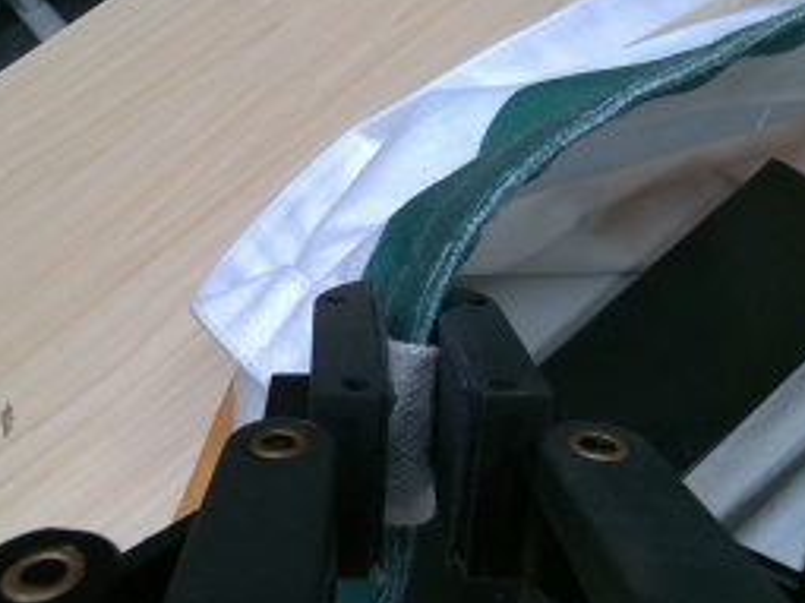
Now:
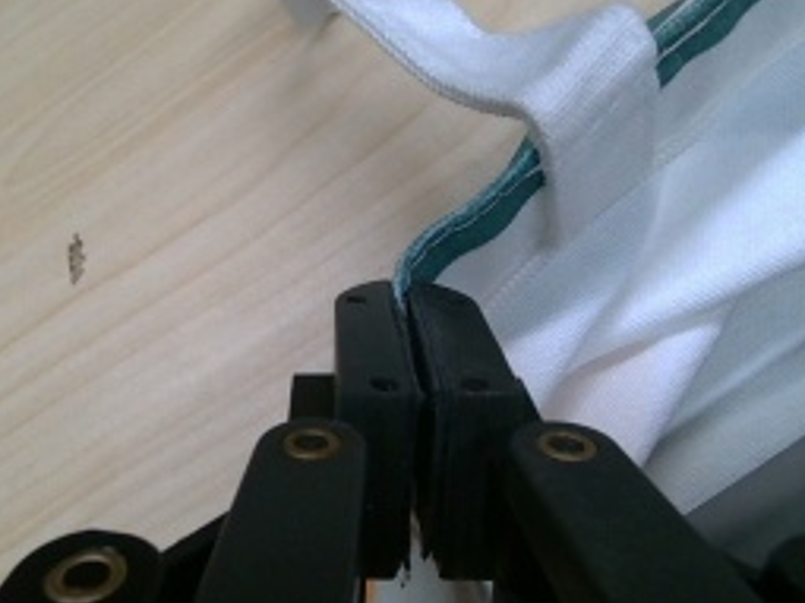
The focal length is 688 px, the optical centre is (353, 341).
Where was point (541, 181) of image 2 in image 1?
moved
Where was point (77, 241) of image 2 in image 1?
[8, 408]
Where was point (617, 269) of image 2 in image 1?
hidden
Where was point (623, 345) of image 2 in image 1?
hidden
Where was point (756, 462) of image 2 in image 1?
hidden
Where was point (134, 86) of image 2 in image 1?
[49, 302]
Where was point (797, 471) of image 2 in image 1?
hidden
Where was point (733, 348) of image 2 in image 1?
hidden
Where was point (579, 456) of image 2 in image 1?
on the gripper
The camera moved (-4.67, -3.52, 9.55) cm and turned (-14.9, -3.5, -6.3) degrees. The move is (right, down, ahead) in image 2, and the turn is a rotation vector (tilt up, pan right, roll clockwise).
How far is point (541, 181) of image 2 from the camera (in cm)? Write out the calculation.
Match in image 1: it moved, so can't triangulate
Depth by eye: about 10.2 cm
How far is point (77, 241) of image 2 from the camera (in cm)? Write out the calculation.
Match in image 1: (8, 408)
Lens distortion: small
With the camera's turn undone = (8, 408) rotated by (14.9, 3.5, 6.3) degrees = (59, 193)
Shift in y = 193 - 241 = -48 px
Pixels from centre = 193 - 341 = -148 px
Depth = (focal length * move down - pixels from centre * move ahead) / shift = (688 * (-3.52) - (-148) * 9.55) / (-48) = (-2421.76 - (-1413.4)) / (-48) = -1008.36 / (-48) = 21.0 cm
